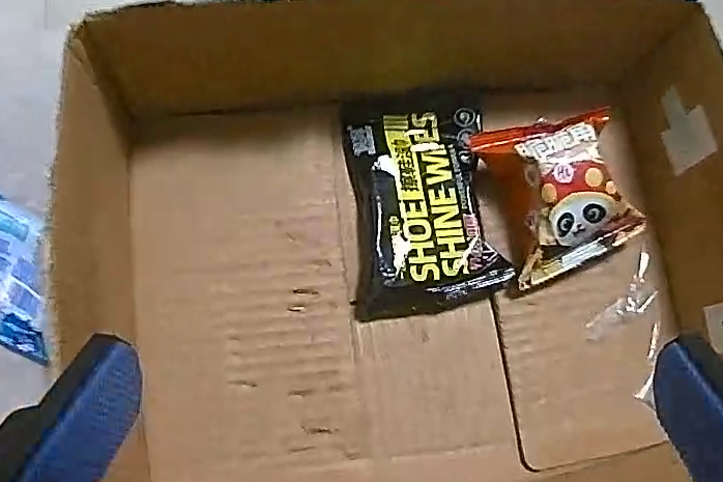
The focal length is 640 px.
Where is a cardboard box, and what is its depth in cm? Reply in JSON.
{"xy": [306, 453], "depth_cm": 29.7}
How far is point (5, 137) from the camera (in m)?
0.336
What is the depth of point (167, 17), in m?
0.273
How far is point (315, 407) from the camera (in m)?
0.308
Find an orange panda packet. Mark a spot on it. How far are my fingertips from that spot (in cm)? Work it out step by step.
Where the fingertips would meet: pixel (387, 313), depth ~ 13.1 cm
Orange panda packet: pixel (558, 191), depth ~ 32.8 cm
Ahead = object depth - fingertip depth = 32.8 - 13.1 = 19.7 cm
Right of the fingertips ~ 9.0 cm
Down from the fingertips ~ -1.2 cm
Total distance = sqrt(ahead**2 + right**2 + down**2) = sqrt(19.7**2 + 9.0**2 + (-1.2)**2) = 21.7 cm
